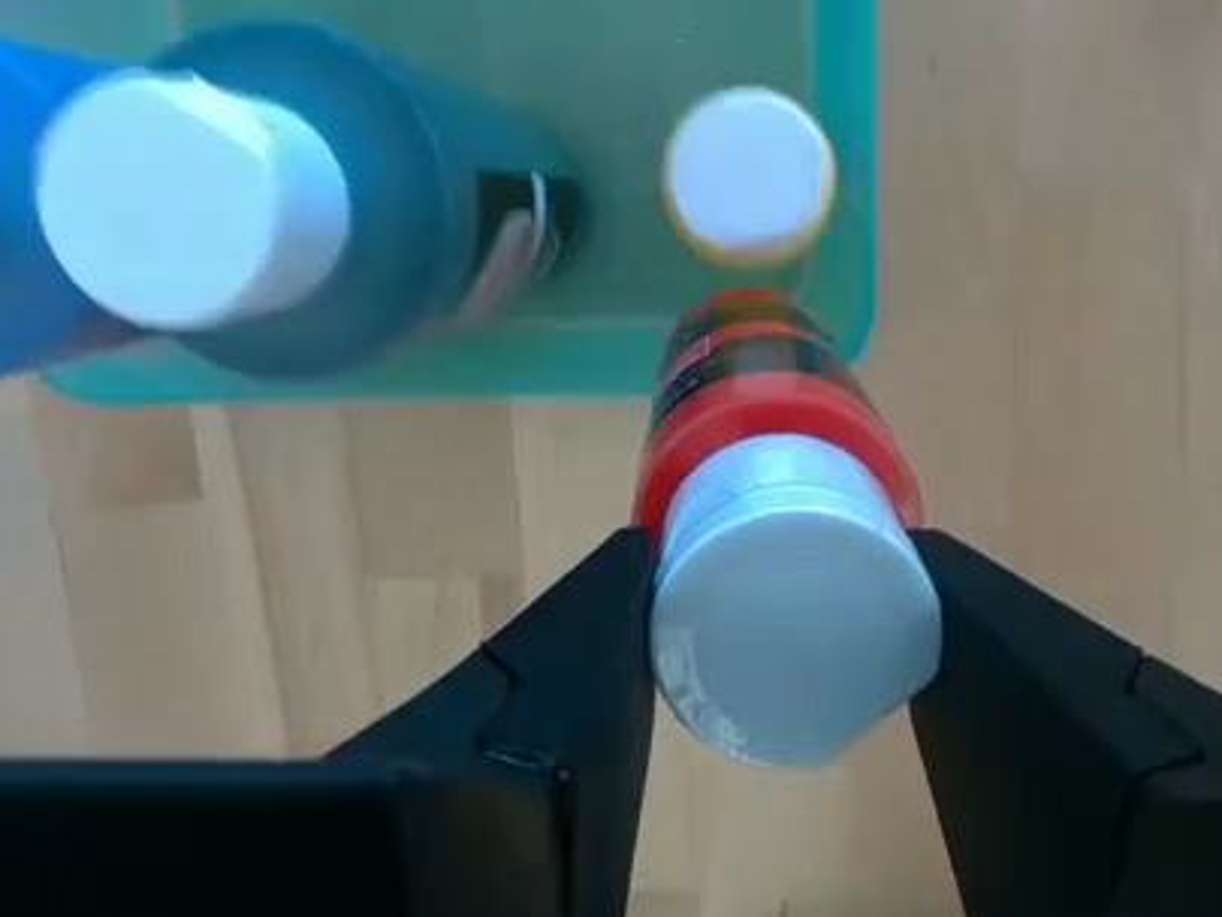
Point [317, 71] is 13.6 centimetres above the table.
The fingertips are 16.3 centimetres off the table.
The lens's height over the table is 26.8 centimetres.
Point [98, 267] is 16.3 centimetres above the table.
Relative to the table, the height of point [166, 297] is 16.3 centimetres.
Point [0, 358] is 13.5 centimetres above the table.
